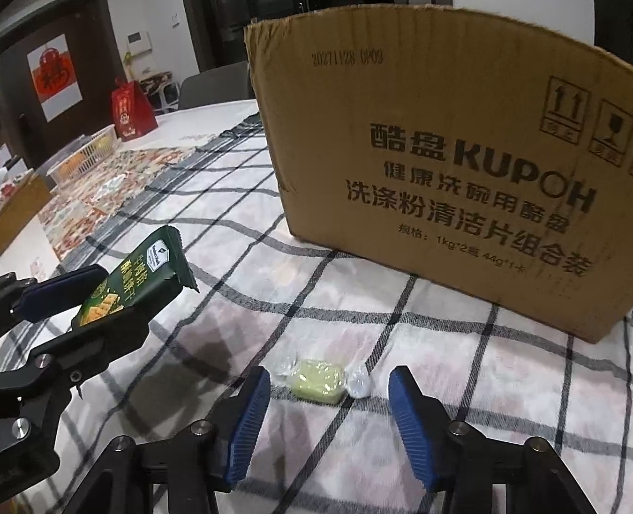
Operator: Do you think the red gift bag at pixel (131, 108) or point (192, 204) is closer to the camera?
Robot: point (192, 204)
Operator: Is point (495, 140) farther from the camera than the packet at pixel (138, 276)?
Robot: Nope
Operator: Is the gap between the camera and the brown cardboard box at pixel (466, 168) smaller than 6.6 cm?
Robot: Nope
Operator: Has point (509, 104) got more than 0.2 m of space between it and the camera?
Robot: Nope
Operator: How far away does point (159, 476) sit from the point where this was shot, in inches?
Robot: 2
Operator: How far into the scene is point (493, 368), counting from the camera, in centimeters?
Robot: 12
